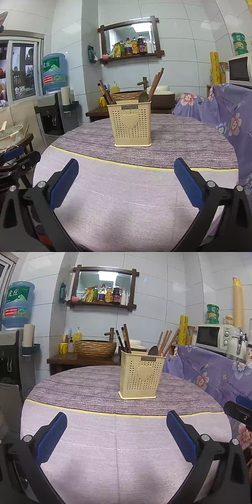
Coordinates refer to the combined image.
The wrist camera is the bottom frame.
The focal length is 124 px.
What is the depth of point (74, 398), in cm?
38.0
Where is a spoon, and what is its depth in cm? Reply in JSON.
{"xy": [152, 350], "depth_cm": 42.2}
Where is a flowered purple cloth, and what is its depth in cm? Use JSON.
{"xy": [217, 374], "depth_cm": 66.6}
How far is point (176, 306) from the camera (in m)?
1.273
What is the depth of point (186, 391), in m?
0.501
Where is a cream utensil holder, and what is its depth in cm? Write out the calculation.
Pixel: (142, 377)
Opposite edges: (120, 374), (160, 377)
Span in pixels = √((160 − 120)² + (377 − 374)²) = 40 px
True span ≈ 13.7 cm
Depth = focal length × true span ÷ span in pixels = 124 × 13.7 ÷ 40 = 42.5 cm
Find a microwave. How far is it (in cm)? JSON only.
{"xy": [214, 337], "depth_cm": 78.5}
